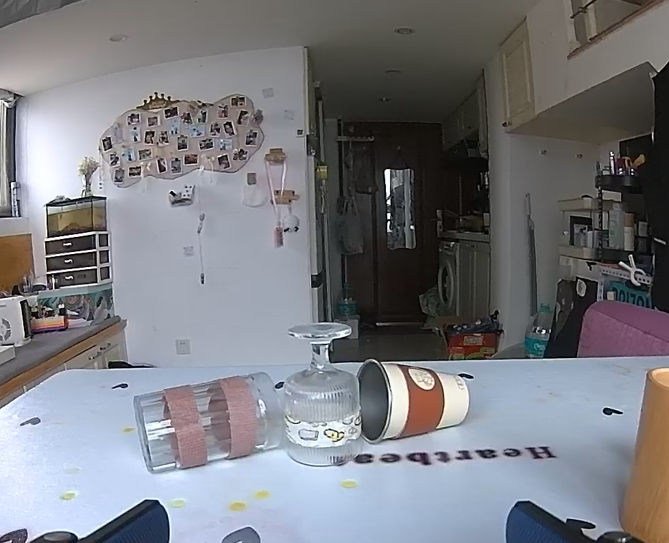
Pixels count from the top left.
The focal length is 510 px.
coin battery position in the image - Can't see any coin battery.
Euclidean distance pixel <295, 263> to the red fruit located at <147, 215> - No red fruit in view.
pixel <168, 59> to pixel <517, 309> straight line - 7.6 ft.
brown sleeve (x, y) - <415, 400>
